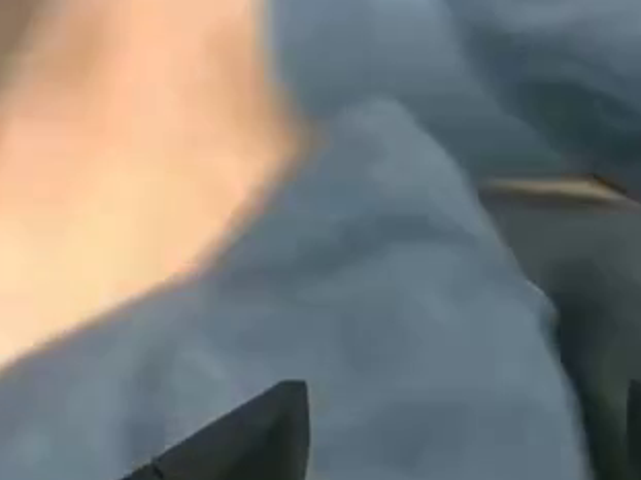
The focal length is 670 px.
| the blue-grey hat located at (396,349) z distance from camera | 18.7 cm |
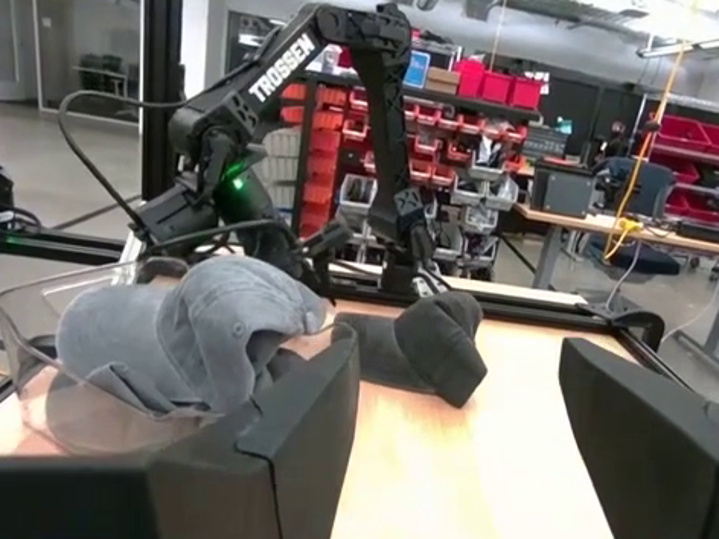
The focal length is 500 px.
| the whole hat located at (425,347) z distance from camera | 53.0 cm |
